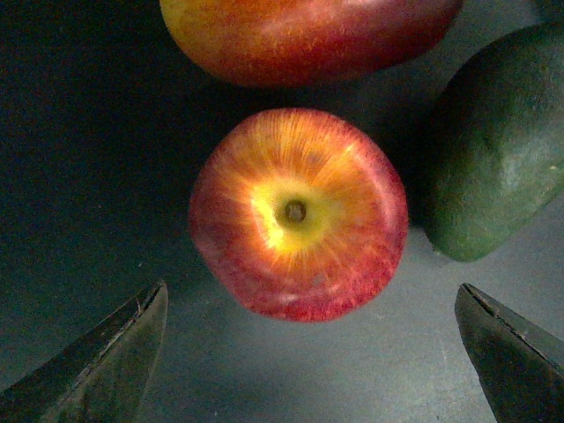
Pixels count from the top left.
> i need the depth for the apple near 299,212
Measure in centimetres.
10.9 cm.
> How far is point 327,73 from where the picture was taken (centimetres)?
12.5 cm.
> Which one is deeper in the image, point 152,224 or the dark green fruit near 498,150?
Point 152,224.
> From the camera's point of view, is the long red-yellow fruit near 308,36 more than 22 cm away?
No.
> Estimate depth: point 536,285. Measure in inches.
6.7 in.
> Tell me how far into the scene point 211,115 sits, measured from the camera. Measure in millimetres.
178 mm.
